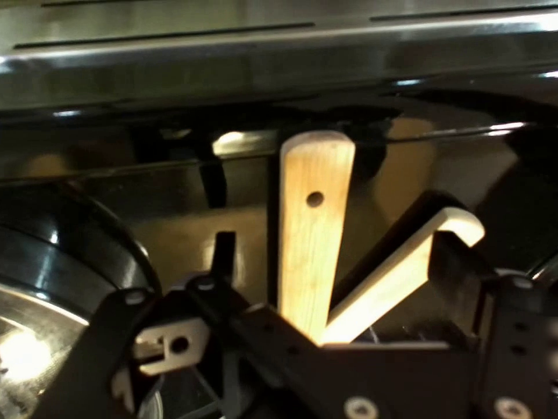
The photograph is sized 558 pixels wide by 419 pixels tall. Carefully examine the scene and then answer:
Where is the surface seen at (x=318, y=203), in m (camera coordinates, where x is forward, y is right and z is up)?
(0.154, 0.014, 0.002)

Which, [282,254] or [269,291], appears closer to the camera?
[282,254]

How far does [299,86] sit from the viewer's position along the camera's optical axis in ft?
0.480

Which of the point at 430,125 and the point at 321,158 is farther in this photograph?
the point at 430,125

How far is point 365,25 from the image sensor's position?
7.26 inches

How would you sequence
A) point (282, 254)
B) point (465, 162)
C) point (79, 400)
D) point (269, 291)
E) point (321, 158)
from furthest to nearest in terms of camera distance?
point (269, 291) → point (465, 162) → point (282, 254) → point (321, 158) → point (79, 400)

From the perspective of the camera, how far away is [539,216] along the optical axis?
217mm

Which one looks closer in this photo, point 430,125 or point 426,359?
point 426,359

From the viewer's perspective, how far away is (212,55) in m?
0.156

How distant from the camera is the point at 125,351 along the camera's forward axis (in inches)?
3.55

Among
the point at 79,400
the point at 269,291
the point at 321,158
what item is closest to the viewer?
the point at 79,400

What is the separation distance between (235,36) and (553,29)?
12.9 centimetres

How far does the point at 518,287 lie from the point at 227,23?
0.145 m

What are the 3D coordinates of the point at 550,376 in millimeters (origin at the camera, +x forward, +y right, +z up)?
(81, 50, -31)

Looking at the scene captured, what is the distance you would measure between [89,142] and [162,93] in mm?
29

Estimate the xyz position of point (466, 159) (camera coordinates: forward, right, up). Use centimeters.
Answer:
(18.4, 7.8, 2.1)

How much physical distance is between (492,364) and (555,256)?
0.614ft

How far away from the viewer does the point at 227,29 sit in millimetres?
176

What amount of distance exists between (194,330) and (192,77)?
0.085 m

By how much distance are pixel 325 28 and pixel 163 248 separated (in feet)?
0.381

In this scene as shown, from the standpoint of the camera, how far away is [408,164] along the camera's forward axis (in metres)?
0.178

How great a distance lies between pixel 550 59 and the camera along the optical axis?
164 mm

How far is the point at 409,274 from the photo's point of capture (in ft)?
0.663
